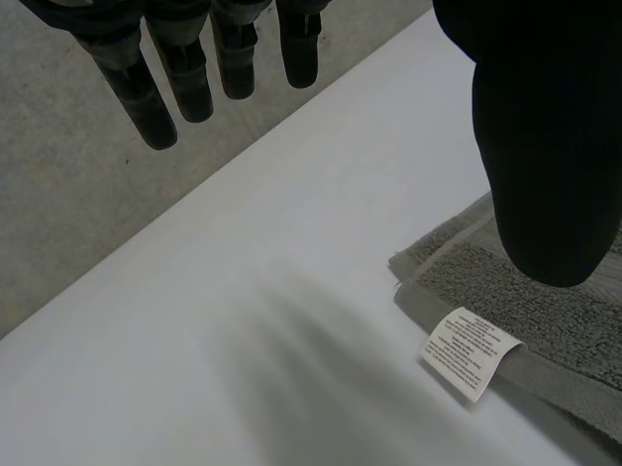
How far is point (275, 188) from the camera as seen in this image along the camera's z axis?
1.673 feet

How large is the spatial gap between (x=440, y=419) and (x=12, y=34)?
25.28 inches

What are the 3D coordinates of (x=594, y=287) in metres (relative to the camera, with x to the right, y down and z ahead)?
(0.160, 0.031, 0.216)

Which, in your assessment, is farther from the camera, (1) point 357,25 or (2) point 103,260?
(1) point 357,25

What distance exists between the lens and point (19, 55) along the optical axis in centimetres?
50.5

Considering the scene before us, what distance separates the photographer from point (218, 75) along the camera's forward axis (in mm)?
641

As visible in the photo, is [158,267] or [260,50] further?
[260,50]

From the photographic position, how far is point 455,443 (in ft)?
0.63

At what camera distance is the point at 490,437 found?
18.6cm

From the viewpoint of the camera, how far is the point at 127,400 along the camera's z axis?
1.083ft

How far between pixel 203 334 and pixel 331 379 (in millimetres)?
147

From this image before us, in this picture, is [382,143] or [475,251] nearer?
[475,251]

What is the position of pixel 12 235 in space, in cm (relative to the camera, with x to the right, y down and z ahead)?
(-42.9, 0.4, 55.5)

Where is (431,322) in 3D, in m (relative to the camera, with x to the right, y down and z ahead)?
(0.077, 0.057, 0.249)

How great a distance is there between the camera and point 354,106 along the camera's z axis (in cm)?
60.4

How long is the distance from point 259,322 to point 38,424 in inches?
9.65

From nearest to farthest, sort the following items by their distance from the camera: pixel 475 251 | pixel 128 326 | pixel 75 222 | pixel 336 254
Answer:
pixel 475 251, pixel 336 254, pixel 128 326, pixel 75 222

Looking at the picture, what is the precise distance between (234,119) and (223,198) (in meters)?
0.18

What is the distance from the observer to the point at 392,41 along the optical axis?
787 millimetres

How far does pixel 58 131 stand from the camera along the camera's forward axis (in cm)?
54.9

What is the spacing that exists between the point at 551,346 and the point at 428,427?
0.256 feet

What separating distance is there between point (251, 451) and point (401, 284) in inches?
5.90

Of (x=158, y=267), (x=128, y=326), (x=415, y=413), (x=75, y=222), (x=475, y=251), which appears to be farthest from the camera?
(x=75, y=222)
